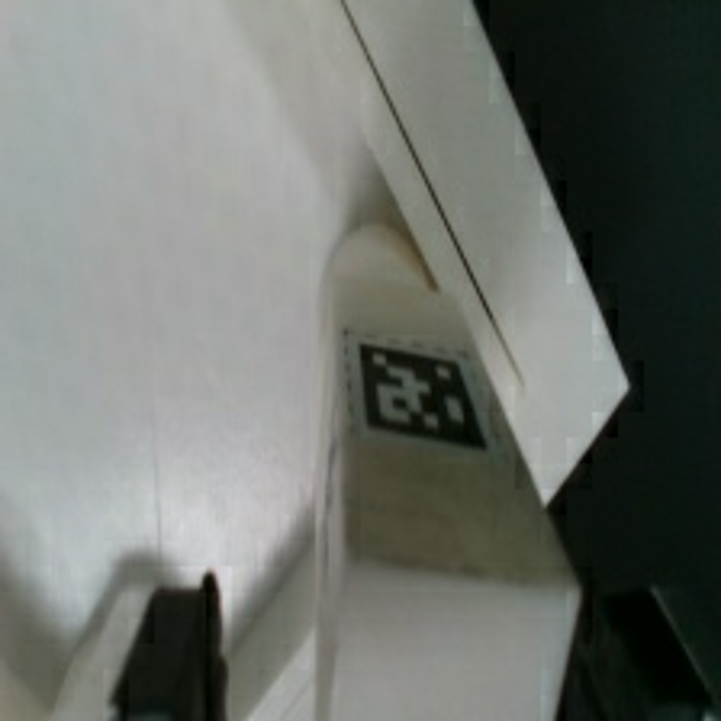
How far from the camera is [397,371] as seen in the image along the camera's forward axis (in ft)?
0.305

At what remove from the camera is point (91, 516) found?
0.154 m

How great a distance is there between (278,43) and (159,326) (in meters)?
0.056

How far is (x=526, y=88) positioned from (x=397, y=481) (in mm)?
95

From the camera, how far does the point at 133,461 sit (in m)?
0.152

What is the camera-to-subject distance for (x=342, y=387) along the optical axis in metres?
0.085

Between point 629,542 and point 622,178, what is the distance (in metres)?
0.073

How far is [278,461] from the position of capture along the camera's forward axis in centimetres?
15.5

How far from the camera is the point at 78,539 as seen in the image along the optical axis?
155 mm

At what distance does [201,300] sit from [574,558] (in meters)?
0.132

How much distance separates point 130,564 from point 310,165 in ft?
0.296

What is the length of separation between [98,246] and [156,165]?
0.81 inches

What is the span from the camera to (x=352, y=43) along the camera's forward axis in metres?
0.108

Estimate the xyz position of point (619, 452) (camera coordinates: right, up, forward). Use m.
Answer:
(0.084, -0.018, 0.168)

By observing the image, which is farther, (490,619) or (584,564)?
(584,564)

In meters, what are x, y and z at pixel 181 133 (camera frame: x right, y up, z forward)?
(-0.048, 0.032, 0.133)

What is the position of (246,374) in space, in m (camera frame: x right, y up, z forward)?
(-0.035, -0.003, 0.149)

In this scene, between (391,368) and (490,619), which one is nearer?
(490,619)

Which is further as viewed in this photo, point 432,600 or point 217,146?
point 217,146

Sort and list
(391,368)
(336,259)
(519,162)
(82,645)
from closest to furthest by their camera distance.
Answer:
1. (391,368)
2. (519,162)
3. (336,259)
4. (82,645)

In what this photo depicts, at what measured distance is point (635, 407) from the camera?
16.5cm

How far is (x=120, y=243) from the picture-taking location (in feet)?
0.452

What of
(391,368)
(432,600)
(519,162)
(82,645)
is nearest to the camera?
(432,600)
